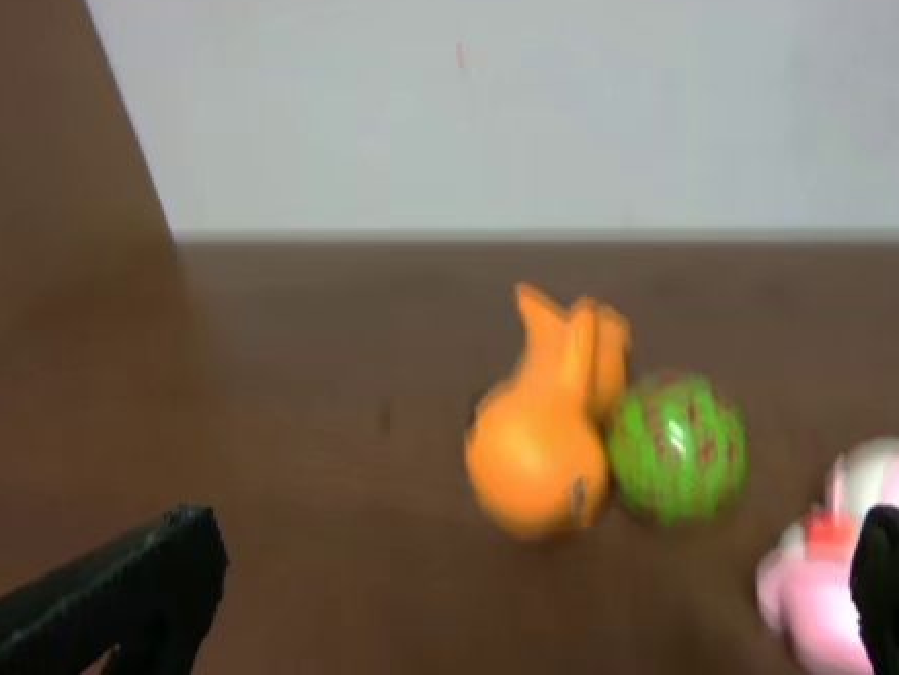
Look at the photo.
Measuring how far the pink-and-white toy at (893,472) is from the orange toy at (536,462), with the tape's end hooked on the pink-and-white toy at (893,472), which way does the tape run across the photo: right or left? left
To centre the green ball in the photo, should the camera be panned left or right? right
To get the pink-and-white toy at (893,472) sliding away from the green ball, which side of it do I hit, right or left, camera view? left
